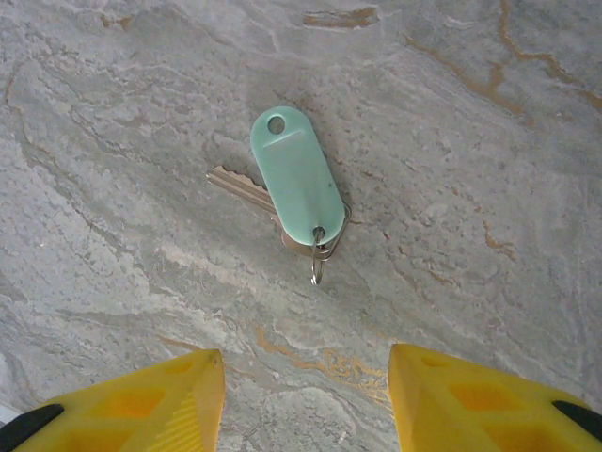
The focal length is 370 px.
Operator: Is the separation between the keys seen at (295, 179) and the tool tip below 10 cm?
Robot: yes
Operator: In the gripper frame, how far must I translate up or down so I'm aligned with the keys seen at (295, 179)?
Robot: up: 3.4 cm
